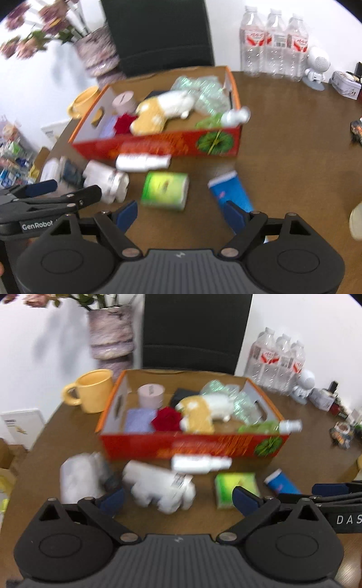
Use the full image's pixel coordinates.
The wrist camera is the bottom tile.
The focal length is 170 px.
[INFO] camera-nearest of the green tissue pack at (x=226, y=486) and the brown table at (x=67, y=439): green tissue pack
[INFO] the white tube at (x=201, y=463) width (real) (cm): 3
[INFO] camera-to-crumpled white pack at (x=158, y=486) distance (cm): 22
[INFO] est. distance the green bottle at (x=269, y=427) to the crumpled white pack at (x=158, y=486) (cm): 22
